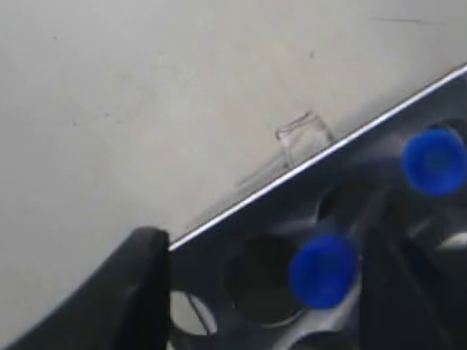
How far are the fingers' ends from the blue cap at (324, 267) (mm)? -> 11
